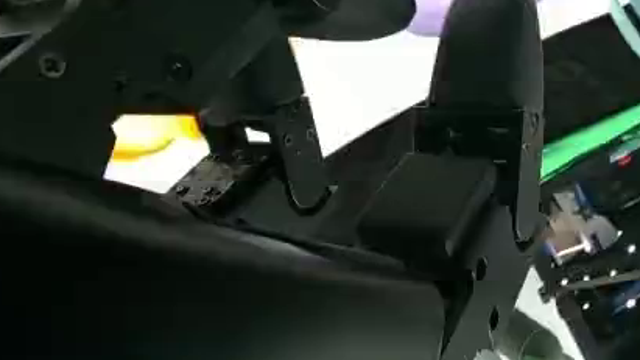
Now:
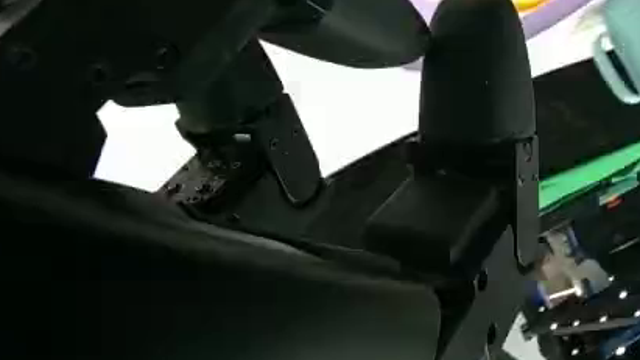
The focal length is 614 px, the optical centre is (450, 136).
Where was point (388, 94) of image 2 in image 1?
[398, 61]
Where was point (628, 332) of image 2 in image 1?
[638, 285]
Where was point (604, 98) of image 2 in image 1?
[620, 57]
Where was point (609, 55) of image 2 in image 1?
[626, 10]
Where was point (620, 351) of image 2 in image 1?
[630, 304]
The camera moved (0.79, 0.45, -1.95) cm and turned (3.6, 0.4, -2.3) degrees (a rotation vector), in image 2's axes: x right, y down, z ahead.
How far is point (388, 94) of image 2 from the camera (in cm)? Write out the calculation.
Same point in image 1: (398, 61)
Lens distortion: small
Corrected for the turn = (398, 61) rotated by (-3.6, -0.4, 2.3) degrees = (396, 98)
Disparity in x = 396 - 388 = 8 px, too small to triangulate
Estimated depth: about 46.9 cm
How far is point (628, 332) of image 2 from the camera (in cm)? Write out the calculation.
Same point in image 1: (638, 285)
Lens distortion: small
Corrected for the turn = (638, 285) rotated by (-3.6, -0.4, 2.3) degrees = (630, 334)
Disparity in x = 630 - 628 = 2 px, too small to triangulate
Estimated depth: about 500.3 cm
